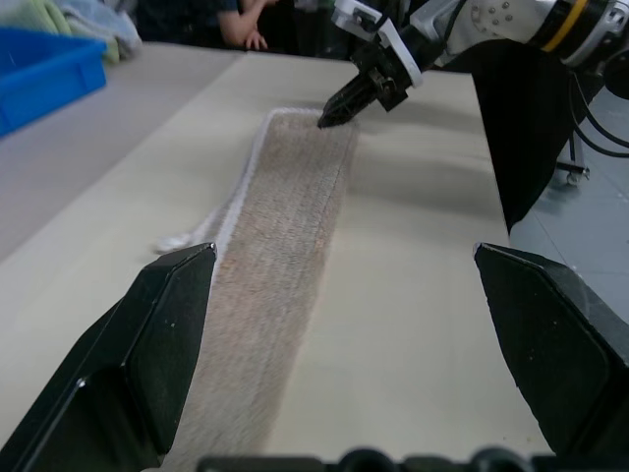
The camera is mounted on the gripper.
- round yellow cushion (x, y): no round yellow cushion in view
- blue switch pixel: no blue switch visible
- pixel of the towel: (286,256)
